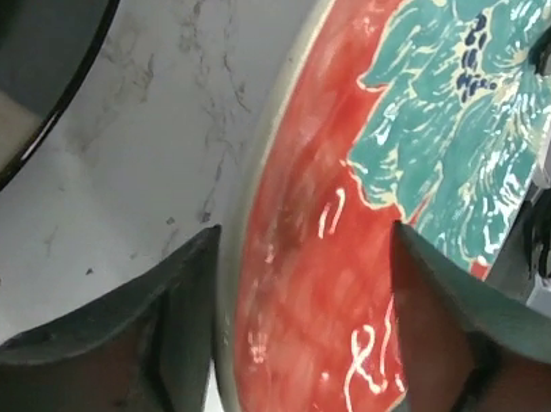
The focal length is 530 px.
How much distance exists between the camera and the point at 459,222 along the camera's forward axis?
240mm

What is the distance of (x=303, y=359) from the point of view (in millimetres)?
159

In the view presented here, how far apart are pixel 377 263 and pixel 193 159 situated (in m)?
0.073

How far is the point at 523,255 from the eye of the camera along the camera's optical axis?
0.519 meters

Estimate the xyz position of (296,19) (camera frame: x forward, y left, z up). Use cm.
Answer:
(20.5, -0.8, 7.4)

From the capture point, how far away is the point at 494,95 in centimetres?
21.9

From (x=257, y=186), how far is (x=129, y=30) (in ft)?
0.246

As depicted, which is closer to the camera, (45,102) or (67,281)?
(45,102)

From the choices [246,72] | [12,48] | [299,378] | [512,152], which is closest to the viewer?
[12,48]

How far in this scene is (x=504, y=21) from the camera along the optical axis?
0.194m

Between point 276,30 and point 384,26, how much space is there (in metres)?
0.070

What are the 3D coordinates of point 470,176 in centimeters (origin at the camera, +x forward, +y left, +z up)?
(23.4, -8.8, 1.3)

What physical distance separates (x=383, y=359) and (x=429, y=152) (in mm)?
80

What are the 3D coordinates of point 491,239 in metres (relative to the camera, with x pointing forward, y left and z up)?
(0.259, -0.108, -0.017)

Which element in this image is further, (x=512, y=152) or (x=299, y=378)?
(x=512, y=152)

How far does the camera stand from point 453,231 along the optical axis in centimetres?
23.9

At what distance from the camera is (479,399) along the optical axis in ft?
0.226

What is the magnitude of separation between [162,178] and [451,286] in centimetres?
10.6

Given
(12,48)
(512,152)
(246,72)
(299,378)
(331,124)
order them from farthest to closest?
1. (512,152)
2. (246,72)
3. (299,378)
4. (331,124)
5. (12,48)

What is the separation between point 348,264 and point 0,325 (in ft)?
0.325

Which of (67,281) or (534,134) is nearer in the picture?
(67,281)

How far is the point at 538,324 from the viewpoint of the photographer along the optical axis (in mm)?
78

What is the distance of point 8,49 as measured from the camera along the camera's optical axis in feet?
0.358
